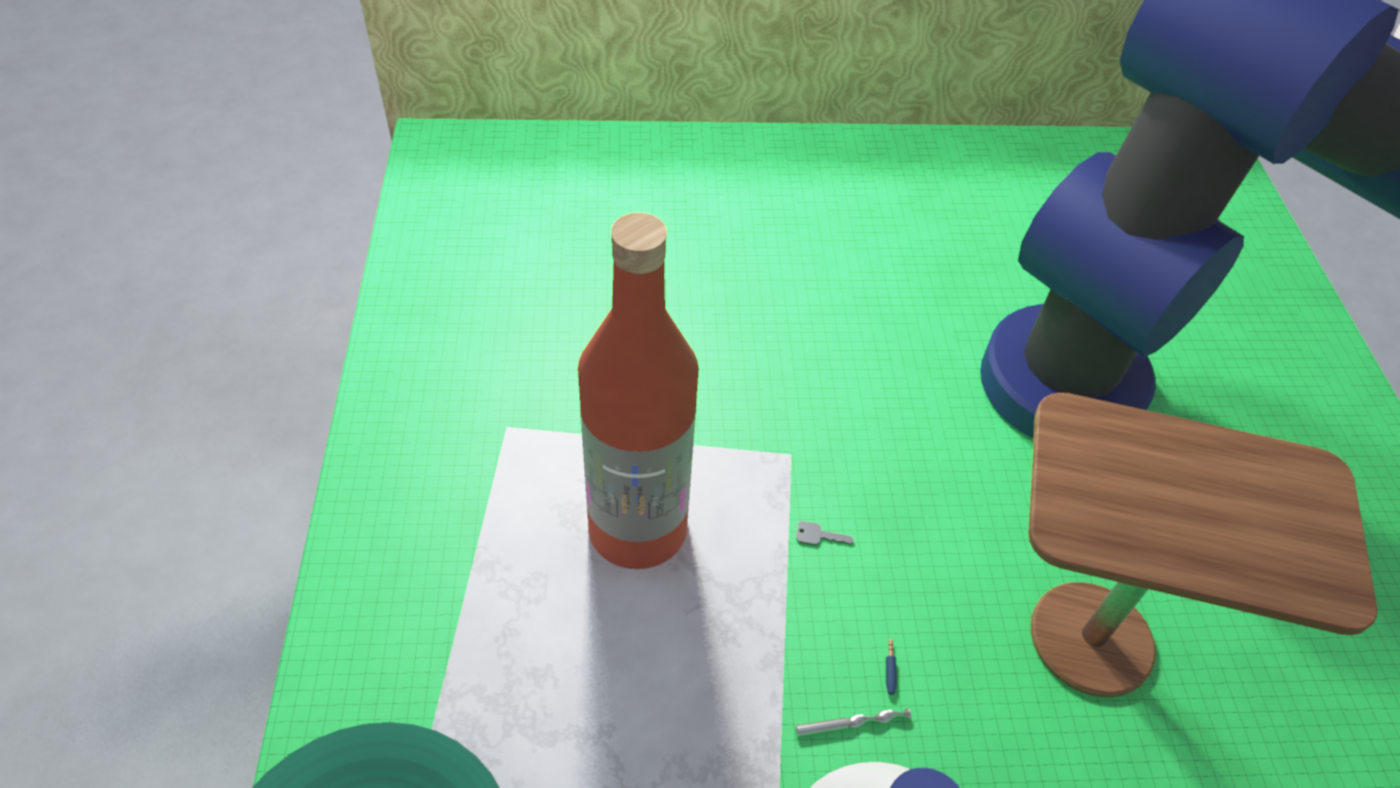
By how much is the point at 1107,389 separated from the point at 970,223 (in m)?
0.253

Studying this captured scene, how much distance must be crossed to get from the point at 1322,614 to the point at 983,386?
0.361 meters

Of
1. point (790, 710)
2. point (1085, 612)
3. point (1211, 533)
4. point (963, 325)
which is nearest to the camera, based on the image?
point (1211, 533)

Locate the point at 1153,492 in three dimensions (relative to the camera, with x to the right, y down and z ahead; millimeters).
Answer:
(266, 58, 615)

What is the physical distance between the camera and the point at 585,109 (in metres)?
1.090

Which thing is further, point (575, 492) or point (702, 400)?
point (702, 400)

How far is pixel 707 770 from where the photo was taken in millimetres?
684

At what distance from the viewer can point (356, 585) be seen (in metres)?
0.755

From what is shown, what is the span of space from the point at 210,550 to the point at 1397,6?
3.306 meters

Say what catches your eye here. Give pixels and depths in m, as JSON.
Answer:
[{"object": "bottle", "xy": [638, 408], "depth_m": 0.626}, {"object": "plug", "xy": [891, 669], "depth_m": 0.726}]

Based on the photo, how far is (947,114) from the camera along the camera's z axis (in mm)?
1116

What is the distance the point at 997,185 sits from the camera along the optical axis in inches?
42.05

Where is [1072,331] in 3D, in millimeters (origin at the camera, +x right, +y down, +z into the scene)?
(287, -48, 806)

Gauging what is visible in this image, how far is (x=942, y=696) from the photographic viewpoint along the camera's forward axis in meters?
0.724

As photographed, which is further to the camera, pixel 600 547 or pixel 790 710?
pixel 600 547

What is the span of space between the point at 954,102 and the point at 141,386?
153.9 cm

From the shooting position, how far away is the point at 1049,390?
0.855 metres

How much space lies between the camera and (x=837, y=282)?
38.20 inches
